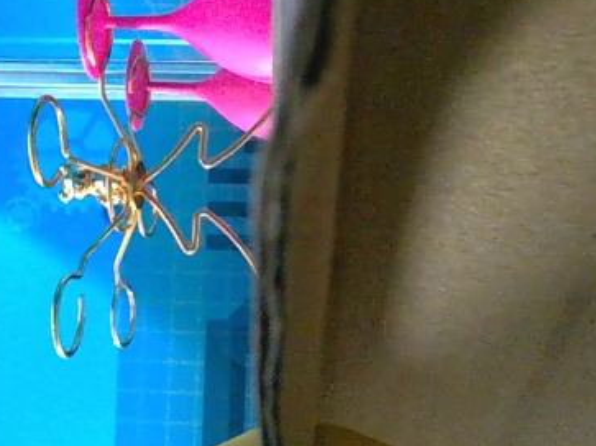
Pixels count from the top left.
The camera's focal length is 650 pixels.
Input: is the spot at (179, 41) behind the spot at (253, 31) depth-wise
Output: Yep
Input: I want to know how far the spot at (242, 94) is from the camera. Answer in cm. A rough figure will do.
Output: 48 cm
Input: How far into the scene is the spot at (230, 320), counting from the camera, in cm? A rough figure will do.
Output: 82 cm
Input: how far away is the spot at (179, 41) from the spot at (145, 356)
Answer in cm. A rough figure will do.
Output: 39 cm
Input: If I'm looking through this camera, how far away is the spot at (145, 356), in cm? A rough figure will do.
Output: 82 cm
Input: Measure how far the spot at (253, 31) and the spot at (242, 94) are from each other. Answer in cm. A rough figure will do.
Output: 8 cm
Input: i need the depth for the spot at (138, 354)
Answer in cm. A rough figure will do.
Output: 82 cm
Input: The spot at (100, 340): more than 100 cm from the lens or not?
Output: Nope
